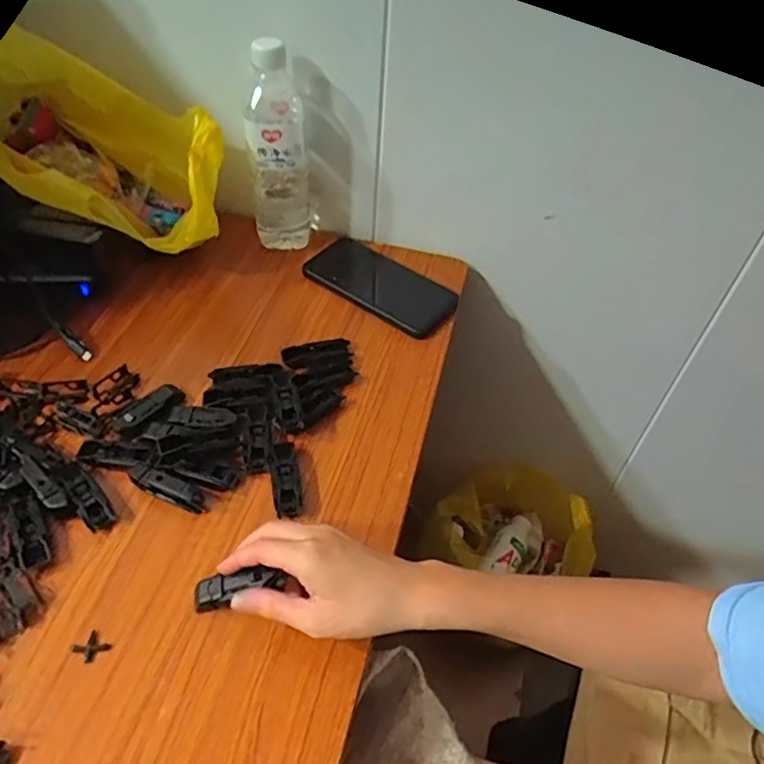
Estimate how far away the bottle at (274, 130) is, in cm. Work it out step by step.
Endpoints: (267, 36), (283, 250)
Actual size ~ 23.1 cm
Apparent size = sqrt((283 - 267)**2 + (250 - 36)**2) = 215 px
Focal length ~ 600 px
Distance from the camera = focal length * actual size / apparent size = 600 * 23.1 / 215 = 64.5 cm
